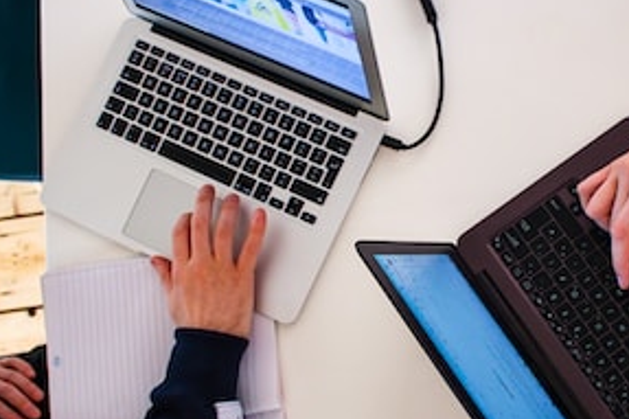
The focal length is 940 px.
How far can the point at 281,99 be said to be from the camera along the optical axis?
1.05 metres

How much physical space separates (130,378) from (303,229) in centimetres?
25

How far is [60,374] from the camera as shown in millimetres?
1044

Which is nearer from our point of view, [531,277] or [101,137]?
[531,277]

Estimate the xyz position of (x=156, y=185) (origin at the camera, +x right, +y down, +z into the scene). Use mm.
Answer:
(-174, -26, 1080)

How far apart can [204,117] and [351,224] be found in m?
0.21

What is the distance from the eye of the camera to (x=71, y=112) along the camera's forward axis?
1.13 metres

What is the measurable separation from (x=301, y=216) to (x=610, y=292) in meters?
0.34

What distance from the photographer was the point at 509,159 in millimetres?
995

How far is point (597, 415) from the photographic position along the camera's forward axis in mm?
892

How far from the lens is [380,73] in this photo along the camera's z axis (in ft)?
3.29

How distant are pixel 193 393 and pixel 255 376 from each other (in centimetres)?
8

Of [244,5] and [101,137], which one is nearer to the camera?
[244,5]

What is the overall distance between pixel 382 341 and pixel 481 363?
13 centimetres

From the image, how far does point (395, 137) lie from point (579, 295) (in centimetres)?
26

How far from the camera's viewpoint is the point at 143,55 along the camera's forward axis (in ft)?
3.65

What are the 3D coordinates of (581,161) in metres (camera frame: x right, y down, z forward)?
(0.28, -0.05, 0.96)

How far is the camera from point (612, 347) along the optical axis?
0.90 metres

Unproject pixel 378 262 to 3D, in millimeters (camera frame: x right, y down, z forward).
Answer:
(57, 47, 826)

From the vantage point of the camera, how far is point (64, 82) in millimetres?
1141
